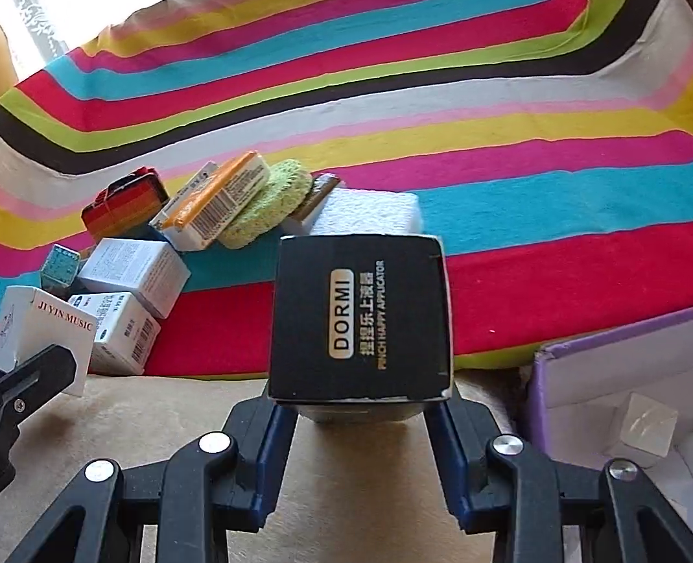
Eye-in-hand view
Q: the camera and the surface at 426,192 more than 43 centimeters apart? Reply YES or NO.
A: NO
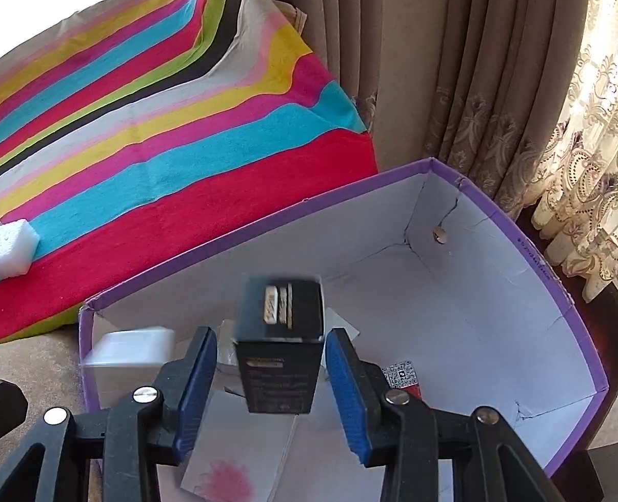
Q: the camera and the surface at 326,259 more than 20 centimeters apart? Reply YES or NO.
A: YES
